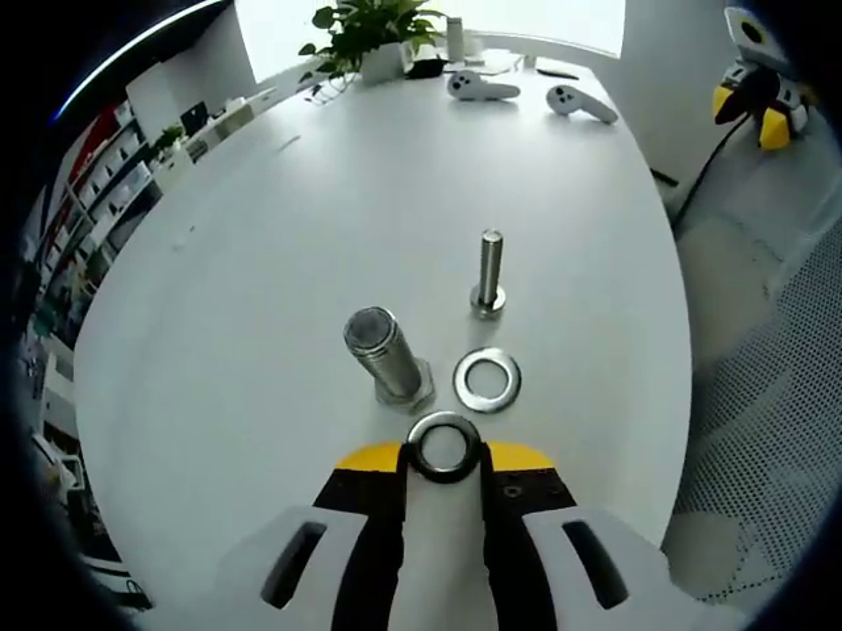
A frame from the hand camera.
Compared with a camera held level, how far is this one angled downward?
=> about 58°
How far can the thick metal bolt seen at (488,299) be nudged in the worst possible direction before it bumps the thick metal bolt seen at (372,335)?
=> about 4.1 centimetres
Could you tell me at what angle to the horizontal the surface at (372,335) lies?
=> about 5°
